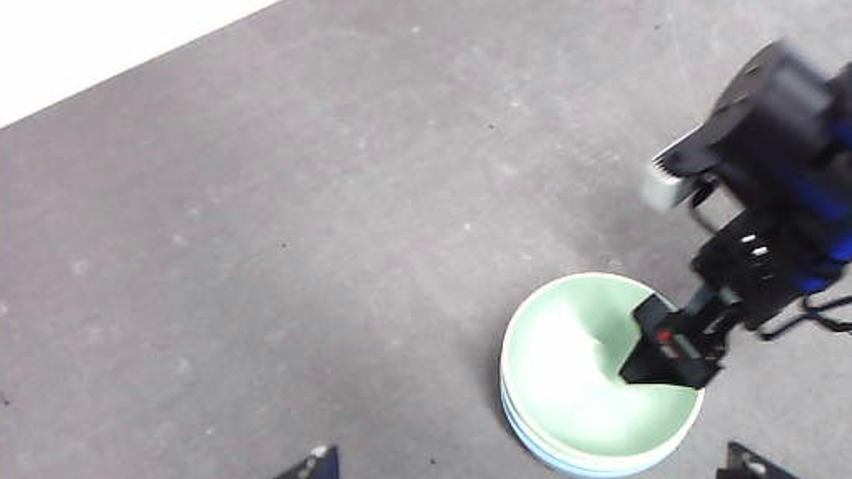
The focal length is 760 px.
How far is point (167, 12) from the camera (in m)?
0.754
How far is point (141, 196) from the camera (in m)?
0.685
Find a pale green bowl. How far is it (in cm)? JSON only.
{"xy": [572, 334], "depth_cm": 58.3}
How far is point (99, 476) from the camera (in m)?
0.545
